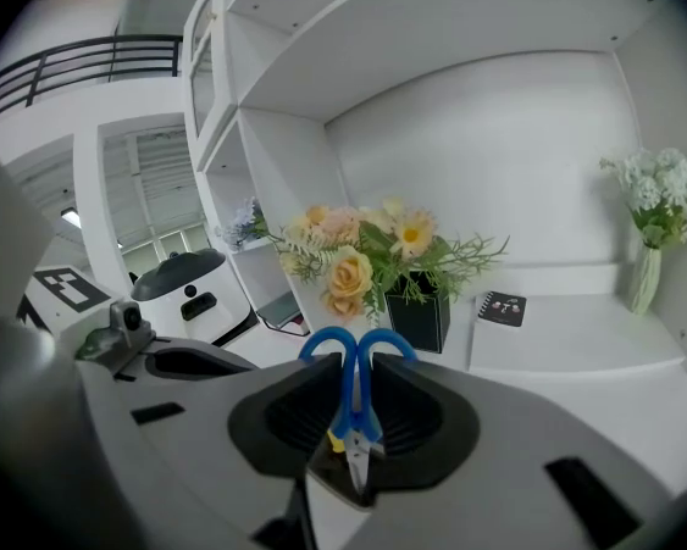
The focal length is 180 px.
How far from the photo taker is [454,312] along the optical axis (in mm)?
359

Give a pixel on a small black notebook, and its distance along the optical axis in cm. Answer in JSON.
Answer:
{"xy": [503, 306], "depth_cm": 28.5}

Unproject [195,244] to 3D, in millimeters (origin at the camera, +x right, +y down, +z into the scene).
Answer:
(-5127, -987, 5463)

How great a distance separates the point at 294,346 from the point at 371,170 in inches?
18.33

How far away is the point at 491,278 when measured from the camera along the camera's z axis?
32.9 cm

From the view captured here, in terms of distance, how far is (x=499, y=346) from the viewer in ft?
0.740

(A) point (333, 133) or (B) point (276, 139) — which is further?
(A) point (333, 133)

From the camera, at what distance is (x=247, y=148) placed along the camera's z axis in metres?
0.263

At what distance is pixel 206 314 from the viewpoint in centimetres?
75.5

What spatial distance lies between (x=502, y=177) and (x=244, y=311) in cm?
111.4

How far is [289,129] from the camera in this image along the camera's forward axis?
1.051 ft

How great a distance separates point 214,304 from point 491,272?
1048 mm

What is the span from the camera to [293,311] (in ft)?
1.424

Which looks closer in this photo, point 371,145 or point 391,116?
point 391,116

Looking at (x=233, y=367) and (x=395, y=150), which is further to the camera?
(x=395, y=150)

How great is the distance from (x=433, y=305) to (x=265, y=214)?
314 millimetres

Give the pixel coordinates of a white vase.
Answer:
[644, 279]

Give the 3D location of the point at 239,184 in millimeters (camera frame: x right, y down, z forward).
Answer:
(-319, -269, 487)

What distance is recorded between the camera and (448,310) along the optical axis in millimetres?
308
